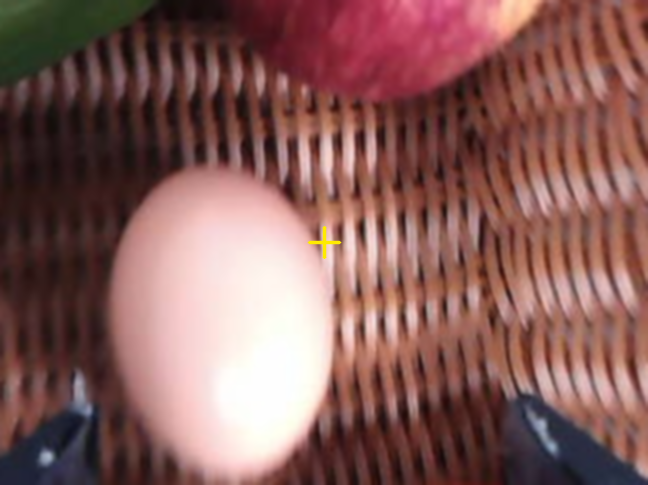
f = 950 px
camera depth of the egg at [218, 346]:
7 inches
